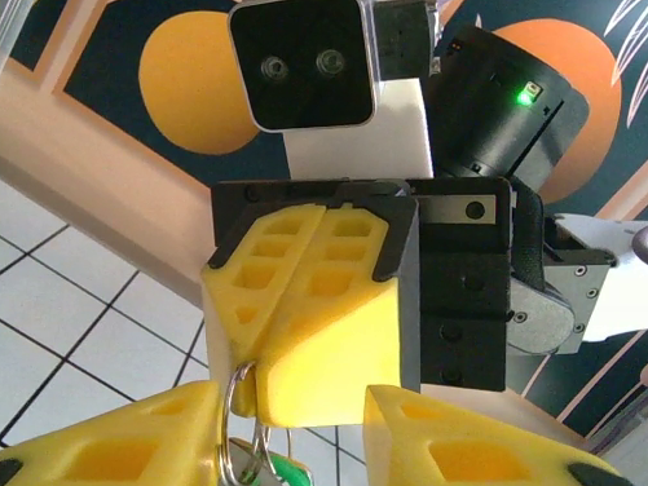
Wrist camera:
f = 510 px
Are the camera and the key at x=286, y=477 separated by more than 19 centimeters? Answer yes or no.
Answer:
No
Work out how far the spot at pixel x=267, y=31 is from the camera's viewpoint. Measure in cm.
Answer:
14.9 centimeters
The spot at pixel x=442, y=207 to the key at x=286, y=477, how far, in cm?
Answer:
9.8 centimeters
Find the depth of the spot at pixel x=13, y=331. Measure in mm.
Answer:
425 millimeters
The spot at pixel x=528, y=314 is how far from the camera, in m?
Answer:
0.240 meters
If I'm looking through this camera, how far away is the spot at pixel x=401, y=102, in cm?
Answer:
16.8 centimeters
